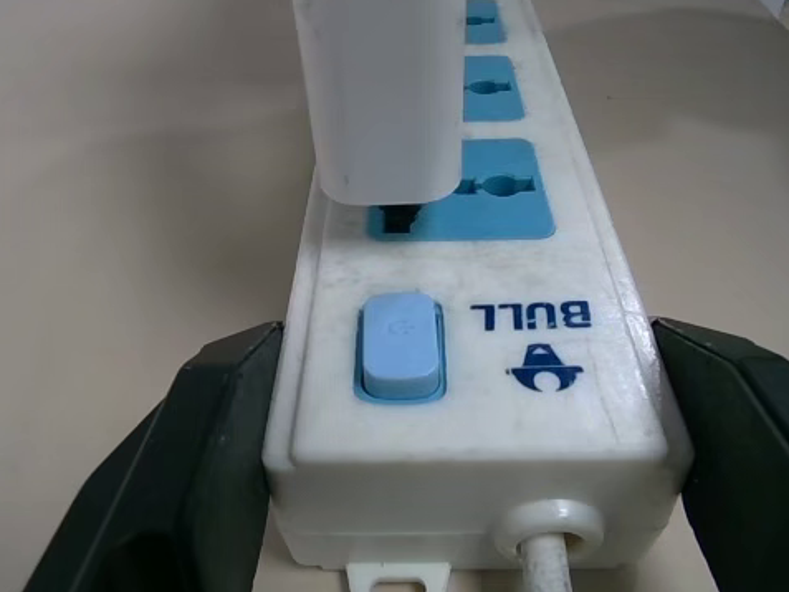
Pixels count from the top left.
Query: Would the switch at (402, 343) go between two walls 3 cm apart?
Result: yep
